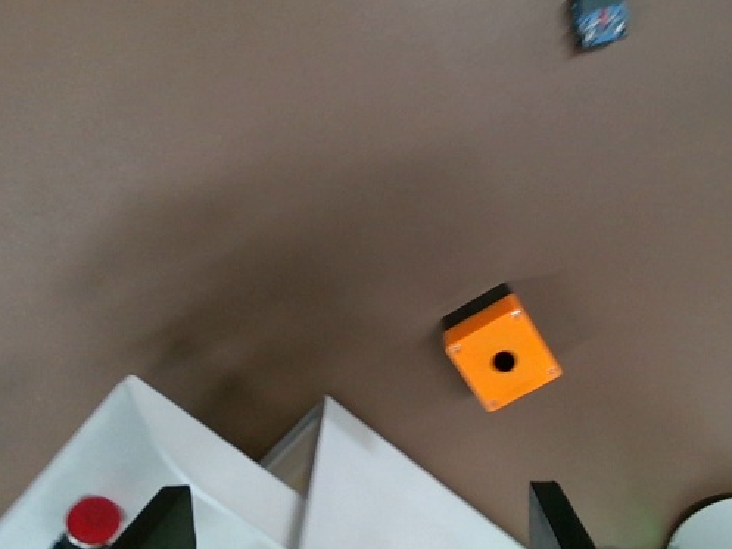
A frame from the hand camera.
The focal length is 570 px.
How distant is the red button at column 90, row 521 from the gripper fingertips? Answer: Approx. 368 mm.
